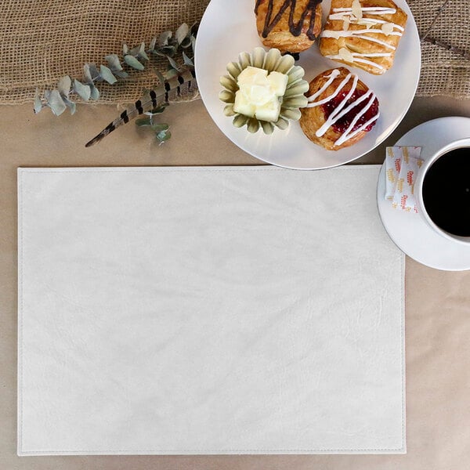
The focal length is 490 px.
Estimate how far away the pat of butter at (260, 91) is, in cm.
58.1
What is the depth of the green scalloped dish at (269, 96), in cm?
59.9
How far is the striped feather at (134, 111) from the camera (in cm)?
70.3
